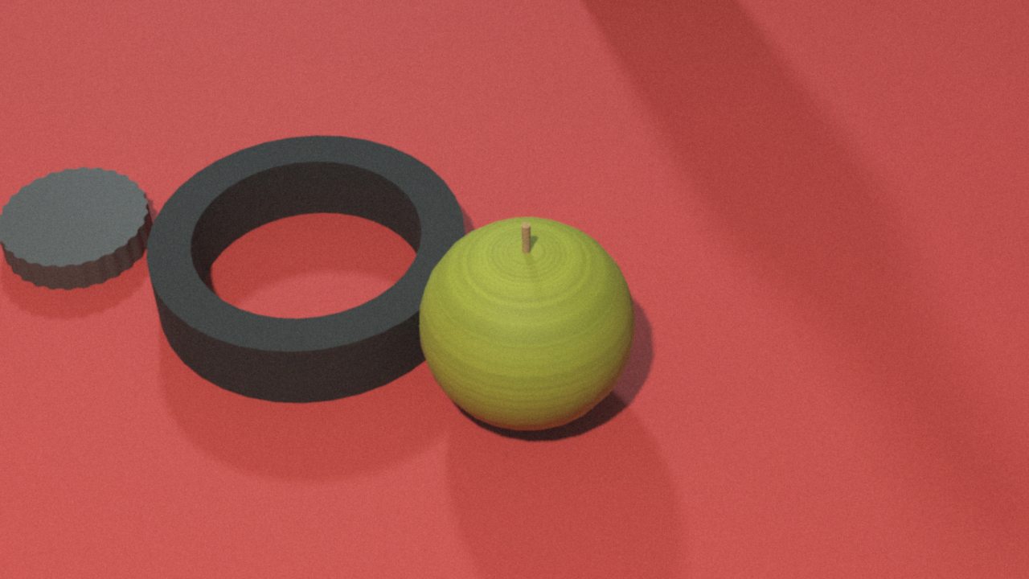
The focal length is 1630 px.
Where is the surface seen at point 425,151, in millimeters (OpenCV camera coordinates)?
(-33, -51, 605)

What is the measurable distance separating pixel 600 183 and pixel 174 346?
0.164 m

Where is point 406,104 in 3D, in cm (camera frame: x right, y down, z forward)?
(-4.1, -7.1, 62.5)

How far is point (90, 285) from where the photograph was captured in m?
0.556

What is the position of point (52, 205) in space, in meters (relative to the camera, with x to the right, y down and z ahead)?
(-0.161, -0.029, 0.569)

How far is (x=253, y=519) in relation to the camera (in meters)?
0.484

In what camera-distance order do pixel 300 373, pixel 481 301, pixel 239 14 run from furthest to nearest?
pixel 239 14 → pixel 300 373 → pixel 481 301

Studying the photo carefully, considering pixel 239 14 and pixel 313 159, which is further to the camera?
pixel 239 14

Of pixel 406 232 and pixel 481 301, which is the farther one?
pixel 406 232

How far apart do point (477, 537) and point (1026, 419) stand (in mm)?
176

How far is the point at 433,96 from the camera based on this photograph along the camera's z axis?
2.062 ft

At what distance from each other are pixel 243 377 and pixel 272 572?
0.229 feet

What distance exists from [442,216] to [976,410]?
0.183m

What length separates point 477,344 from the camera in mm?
470

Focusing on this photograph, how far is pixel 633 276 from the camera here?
55.6 centimetres

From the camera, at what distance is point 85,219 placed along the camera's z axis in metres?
0.564

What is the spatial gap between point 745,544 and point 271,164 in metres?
0.211

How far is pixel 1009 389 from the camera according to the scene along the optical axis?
51.7cm

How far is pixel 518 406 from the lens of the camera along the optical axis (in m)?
0.476

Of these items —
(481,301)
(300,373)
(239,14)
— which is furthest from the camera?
(239,14)

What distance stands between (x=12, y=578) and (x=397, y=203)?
17.9cm

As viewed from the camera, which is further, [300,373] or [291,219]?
[291,219]

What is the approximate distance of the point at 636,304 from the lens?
0.547 metres
